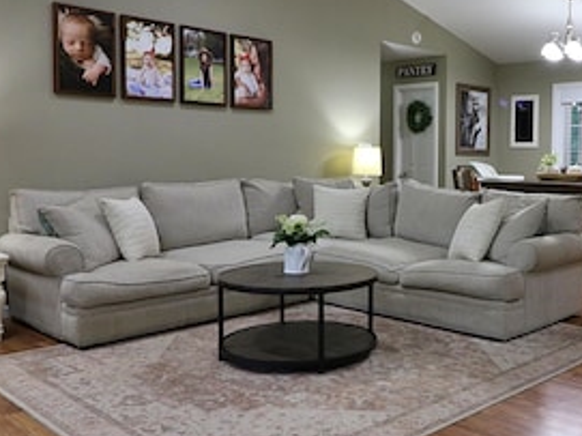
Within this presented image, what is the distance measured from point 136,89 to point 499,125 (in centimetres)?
529

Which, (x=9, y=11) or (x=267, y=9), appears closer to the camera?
(x=9, y=11)

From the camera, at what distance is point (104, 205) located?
4.95m

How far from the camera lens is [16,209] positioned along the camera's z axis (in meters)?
4.98

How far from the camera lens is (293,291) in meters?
3.54

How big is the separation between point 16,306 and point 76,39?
6.33 feet

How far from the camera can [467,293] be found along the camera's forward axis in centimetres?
414

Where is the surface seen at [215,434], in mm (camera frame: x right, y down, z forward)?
(-282, 875, 2899)

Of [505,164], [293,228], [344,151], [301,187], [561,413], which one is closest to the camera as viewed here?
[561,413]

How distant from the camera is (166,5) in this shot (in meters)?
5.79

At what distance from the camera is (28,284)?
4710 millimetres

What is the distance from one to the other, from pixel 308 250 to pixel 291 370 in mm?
699

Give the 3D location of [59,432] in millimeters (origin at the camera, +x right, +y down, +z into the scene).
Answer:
(-913, 874, 3049)

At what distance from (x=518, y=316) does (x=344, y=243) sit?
5.29ft

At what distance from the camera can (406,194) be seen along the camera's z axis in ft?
18.3

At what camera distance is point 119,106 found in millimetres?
5652

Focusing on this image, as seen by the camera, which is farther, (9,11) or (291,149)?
(291,149)

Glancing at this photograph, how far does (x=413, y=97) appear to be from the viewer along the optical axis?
8.97 meters

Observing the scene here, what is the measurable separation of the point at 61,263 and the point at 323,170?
3.24 metres

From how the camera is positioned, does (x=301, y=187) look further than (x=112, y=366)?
Yes

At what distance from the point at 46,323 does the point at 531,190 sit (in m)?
4.49

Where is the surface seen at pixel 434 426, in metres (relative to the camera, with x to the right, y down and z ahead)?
(0.62, 0.88, 2.86)

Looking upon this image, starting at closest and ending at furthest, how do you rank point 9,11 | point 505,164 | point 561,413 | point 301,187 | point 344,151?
point 561,413 → point 9,11 → point 301,187 → point 344,151 → point 505,164
